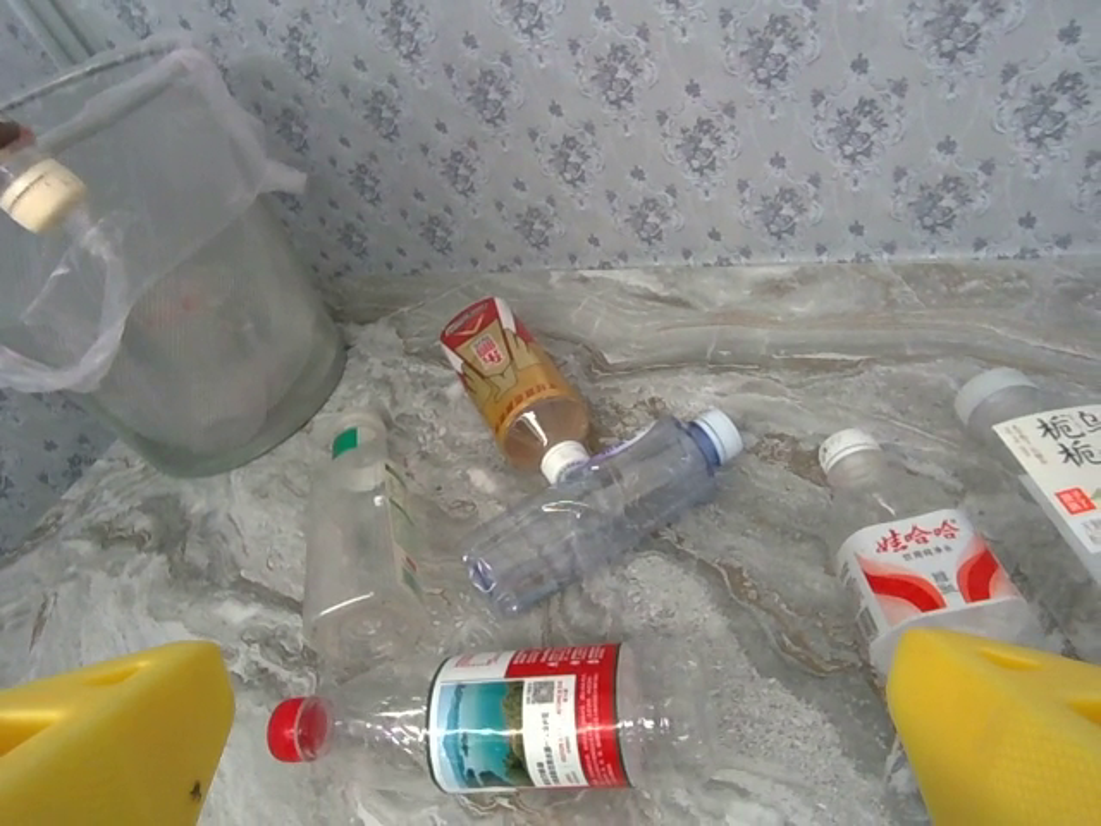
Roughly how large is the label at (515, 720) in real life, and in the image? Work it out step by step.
Actual span ≈ 8.8 cm
Edge pixels: (428, 726), (615, 715)
Span in the image = √((615 − 428)² + (726 − 715)²) = 187 px
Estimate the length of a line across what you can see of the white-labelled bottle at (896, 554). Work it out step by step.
Actual span ≈ 6.1 cm
Edge pixels: (840, 577), (970, 526)
Span in the image = √((970 − 840)² + (577 − 526)²) = 140 px
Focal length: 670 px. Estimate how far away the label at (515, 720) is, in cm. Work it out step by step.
Distance = focal length × actual span / span in the image = 670 × 8.8 / 187 = 31.5 cm
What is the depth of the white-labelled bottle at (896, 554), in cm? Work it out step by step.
Distance = focal length × actual span / span in the image = 670 × 6.1 / 140 = 29.2 cm
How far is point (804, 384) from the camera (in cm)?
46.5
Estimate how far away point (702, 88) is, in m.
0.504
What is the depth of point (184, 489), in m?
0.586
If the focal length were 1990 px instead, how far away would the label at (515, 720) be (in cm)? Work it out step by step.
Distance = focal length × actual span / span in the image = 1990 × 8.8 / 187 = 93.6 cm
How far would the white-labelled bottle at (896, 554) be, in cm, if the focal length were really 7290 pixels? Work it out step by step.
Distance = focal length × actual span / span in the image = 7290 × 6.1 / 140 = 317.6 cm
